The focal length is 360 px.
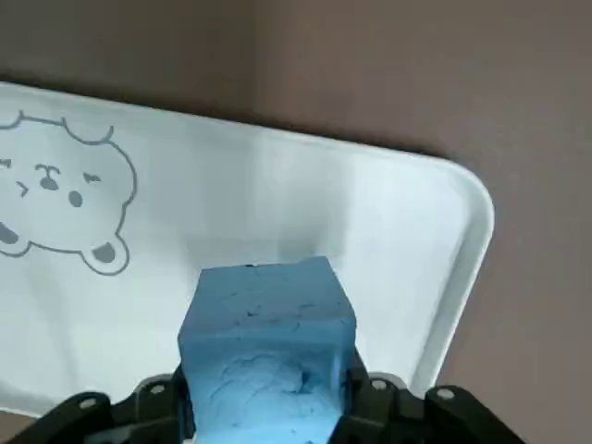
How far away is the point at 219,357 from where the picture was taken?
0.416 feet

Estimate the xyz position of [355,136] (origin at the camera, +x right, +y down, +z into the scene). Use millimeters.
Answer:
(28, -42, 172)

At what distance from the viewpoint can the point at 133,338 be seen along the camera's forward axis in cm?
22.5

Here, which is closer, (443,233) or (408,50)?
(408,50)

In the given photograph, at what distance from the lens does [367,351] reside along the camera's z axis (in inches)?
8.28

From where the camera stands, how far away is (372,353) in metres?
0.211

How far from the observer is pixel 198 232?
0.641ft

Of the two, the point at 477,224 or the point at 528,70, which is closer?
the point at 528,70

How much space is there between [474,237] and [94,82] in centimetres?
20.4

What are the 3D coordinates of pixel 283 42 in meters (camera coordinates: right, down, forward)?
(-0.006, -0.082, 0.161)

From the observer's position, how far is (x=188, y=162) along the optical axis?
18.3 centimetres

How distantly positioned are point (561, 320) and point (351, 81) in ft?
0.552

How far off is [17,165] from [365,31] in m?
0.193

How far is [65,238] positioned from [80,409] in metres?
0.139

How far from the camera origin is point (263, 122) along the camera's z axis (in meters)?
0.174

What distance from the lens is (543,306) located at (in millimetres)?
190

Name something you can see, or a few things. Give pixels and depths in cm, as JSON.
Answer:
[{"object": "blue foam block", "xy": [264, 310], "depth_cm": 13.8}]

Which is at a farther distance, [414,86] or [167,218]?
[167,218]
